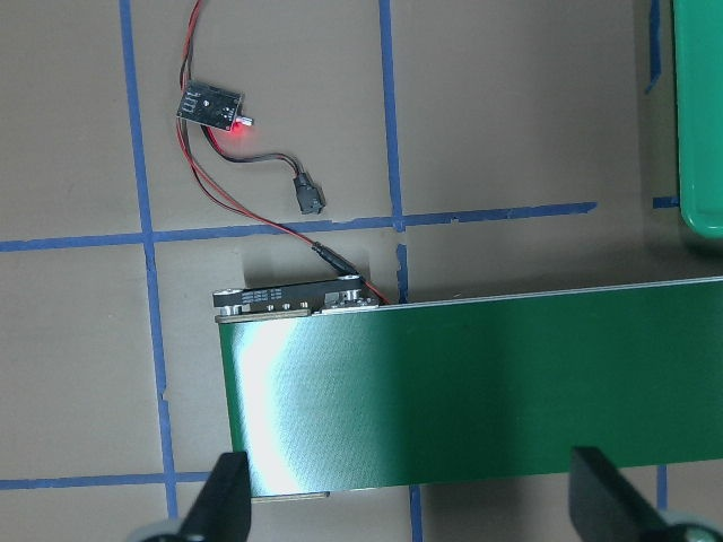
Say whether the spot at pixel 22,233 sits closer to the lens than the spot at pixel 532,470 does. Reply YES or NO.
NO.
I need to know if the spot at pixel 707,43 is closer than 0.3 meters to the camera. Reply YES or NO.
NO.
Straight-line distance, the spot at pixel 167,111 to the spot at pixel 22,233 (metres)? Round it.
Roughly 0.18 meters.
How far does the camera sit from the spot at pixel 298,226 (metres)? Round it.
Roughly 0.50 meters.
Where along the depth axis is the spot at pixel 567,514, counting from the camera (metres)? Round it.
Roughly 0.51 meters.
